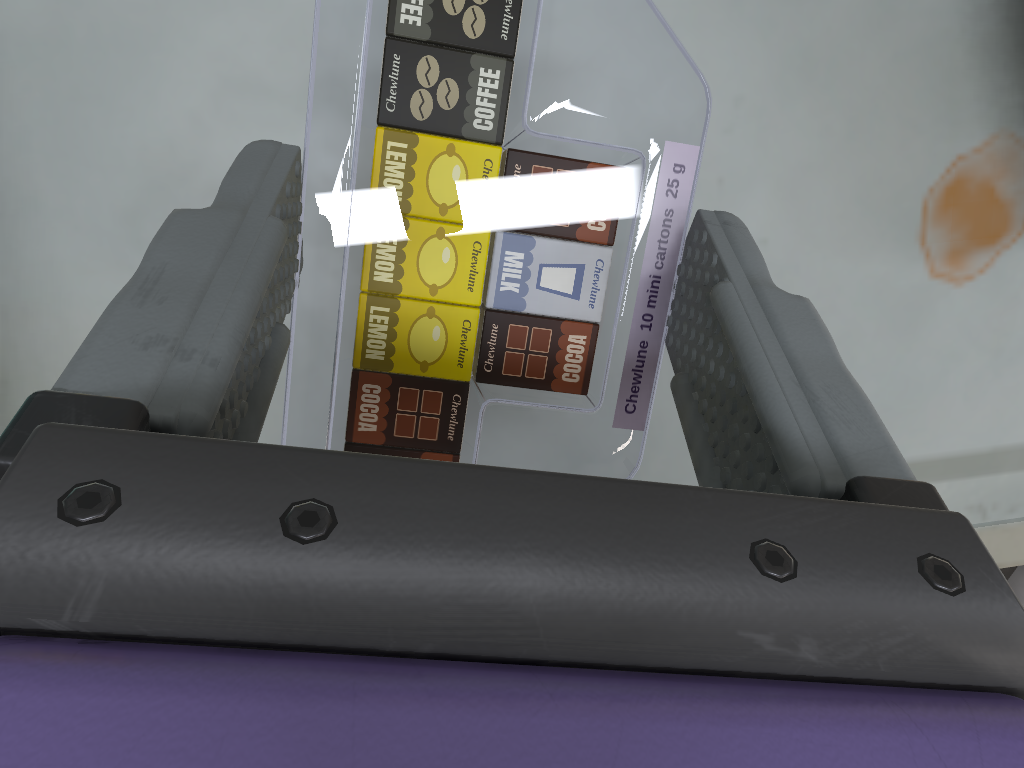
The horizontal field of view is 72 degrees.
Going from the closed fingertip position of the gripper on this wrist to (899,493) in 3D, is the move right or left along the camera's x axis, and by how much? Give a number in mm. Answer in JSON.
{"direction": "right", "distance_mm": 53}

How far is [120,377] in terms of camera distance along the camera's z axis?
82 millimetres

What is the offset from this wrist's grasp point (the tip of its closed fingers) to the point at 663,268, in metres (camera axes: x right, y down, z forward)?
(0.036, 0.006, 0.001)

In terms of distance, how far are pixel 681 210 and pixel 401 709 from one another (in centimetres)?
12.3

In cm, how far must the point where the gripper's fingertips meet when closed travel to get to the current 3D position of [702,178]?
14.9

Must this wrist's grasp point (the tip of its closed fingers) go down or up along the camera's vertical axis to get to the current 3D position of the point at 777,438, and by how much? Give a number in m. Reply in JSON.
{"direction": "down", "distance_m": 0.039}

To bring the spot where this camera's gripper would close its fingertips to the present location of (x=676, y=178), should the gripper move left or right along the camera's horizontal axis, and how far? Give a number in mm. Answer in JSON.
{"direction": "right", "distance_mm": 38}

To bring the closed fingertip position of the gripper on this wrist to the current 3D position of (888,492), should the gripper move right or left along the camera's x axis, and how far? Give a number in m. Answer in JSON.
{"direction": "right", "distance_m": 0.051}

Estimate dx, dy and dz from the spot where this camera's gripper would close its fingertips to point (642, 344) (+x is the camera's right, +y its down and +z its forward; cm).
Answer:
(3.2, 2.2, 0.5)

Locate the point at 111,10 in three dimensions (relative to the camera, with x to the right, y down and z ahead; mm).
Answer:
(-133, -124, 235)

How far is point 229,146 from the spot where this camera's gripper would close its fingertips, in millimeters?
147

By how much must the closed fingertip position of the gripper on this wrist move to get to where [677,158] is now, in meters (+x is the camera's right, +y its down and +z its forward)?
(0.038, -0.016, -0.004)

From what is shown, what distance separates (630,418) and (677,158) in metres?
0.056

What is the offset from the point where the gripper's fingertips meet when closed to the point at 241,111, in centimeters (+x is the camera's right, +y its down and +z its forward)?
(-9.1, -6.4, 9.6)

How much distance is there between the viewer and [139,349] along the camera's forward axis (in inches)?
3.38

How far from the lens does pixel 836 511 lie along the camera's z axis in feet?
0.242

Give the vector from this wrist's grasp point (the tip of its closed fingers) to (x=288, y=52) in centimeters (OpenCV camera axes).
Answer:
(-7.4, -8.3, 9.4)

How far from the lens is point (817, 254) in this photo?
281mm

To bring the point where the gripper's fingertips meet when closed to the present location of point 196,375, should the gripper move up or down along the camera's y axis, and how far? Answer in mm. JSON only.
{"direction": "down", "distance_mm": 30}
